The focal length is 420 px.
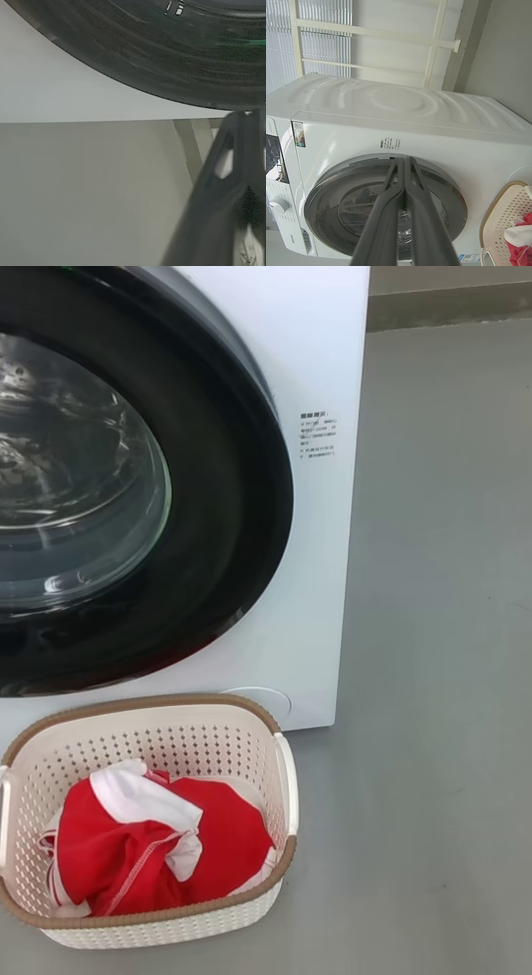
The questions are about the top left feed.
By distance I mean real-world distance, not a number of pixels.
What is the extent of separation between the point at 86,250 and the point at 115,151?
0.29m

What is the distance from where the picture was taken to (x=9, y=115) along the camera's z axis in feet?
2.04

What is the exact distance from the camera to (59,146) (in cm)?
100.6

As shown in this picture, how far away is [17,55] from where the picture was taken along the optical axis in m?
0.53

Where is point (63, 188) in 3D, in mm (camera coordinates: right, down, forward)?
(-144, 123, 1019)

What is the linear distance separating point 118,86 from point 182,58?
129mm

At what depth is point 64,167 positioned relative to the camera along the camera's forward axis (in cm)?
102.6

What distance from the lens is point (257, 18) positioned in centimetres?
39.1

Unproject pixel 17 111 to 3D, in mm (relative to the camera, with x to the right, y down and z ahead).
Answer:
(-147, -29, 613)

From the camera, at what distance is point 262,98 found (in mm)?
411

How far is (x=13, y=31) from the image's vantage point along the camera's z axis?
50.6 cm

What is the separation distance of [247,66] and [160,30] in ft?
0.31

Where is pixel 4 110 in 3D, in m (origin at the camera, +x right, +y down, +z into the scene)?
(-0.164, -0.031, 0.617)

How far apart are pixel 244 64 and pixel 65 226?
71.7cm

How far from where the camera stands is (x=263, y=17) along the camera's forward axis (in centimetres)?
38.9

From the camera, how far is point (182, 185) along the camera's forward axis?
1.93 meters
